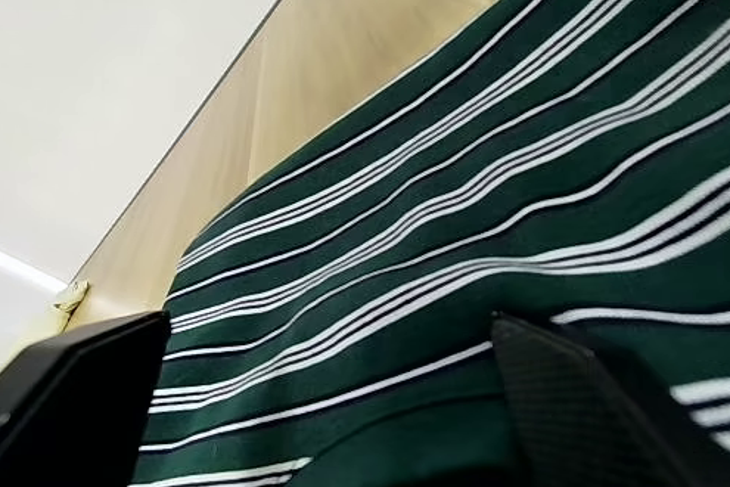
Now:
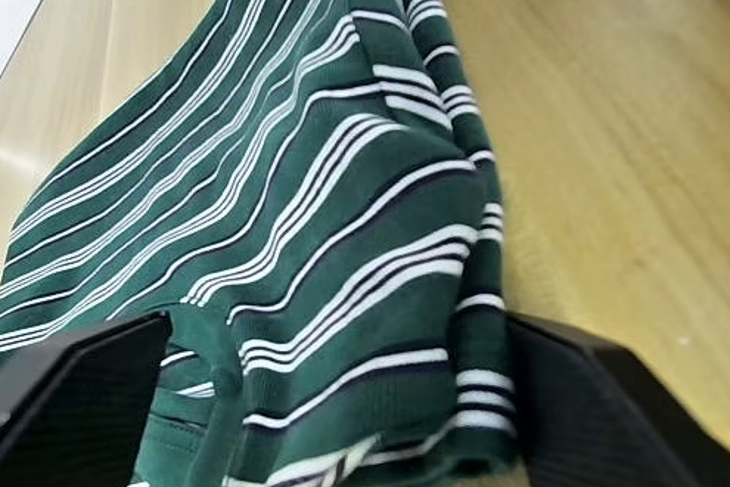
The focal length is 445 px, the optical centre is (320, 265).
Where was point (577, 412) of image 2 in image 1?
on the gripper
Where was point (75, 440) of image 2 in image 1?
on the gripper
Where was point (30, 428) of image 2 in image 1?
on the gripper
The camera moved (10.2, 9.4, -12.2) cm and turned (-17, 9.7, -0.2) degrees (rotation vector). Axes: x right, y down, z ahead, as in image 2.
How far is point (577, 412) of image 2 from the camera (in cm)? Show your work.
Same point in image 1: it moves with the camera, so can't triangulate
Depth: about 6.6 cm
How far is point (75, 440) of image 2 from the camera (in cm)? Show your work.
Same point in image 1: it moves with the camera, so can't triangulate
Depth: about 6.7 cm
